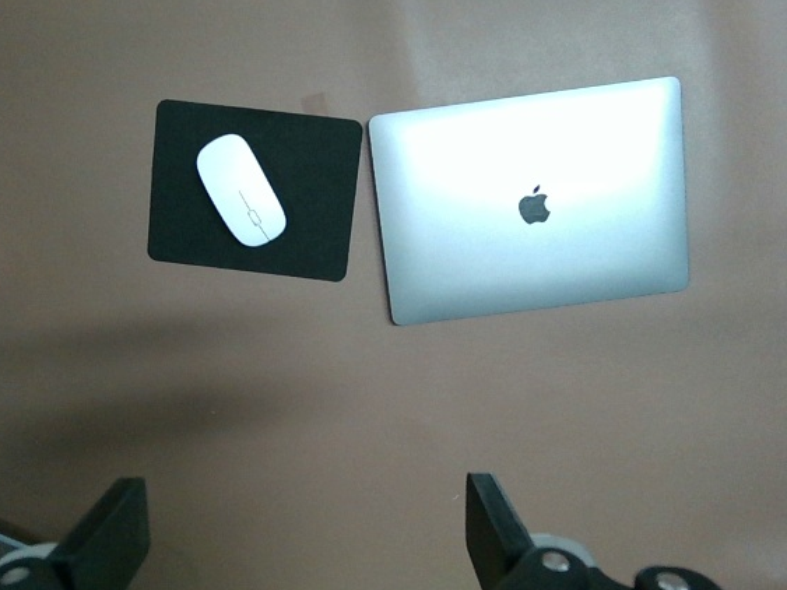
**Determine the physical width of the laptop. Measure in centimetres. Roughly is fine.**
About 21 centimetres

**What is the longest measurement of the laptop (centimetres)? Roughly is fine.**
About 30 centimetres

